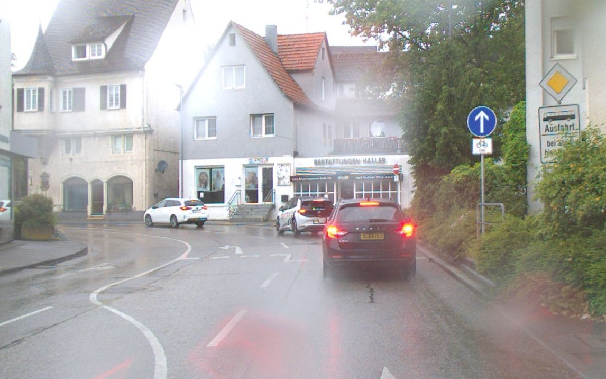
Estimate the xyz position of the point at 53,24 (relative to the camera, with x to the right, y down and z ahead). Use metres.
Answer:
(-17.83, -11.29, 62.52)

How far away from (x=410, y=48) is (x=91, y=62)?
28.8 metres

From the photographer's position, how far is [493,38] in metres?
35.0

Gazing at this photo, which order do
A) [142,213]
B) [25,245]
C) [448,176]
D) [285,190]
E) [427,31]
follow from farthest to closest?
1. [142,213]
2. [285,190]
3. [427,31]
4. [25,245]
5. [448,176]

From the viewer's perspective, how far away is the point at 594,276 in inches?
423

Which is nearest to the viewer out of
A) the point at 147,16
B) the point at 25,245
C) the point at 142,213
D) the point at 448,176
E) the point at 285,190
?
the point at 448,176

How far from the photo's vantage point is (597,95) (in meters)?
15.2

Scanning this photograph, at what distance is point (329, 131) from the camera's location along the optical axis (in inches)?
2289

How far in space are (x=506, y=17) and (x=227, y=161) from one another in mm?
23762

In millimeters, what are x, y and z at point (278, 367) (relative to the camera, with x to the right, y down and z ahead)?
(-231, 1592, 8036)

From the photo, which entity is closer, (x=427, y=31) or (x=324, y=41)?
(x=427, y=31)

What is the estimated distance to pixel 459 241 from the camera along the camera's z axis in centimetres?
1786

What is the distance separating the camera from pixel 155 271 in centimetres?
1990

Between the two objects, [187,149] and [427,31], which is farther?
[187,149]

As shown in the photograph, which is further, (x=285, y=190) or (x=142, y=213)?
(x=142, y=213)

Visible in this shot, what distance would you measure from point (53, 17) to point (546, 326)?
2289 inches

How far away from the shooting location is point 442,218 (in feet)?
70.8

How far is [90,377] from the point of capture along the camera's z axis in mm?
7803

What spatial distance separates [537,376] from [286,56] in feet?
167

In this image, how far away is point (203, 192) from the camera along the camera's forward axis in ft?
176

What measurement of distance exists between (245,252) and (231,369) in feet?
57.9

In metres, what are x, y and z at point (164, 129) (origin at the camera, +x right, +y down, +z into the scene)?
(-9.18, -3.78, 57.48)

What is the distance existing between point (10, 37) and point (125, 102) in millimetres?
25308
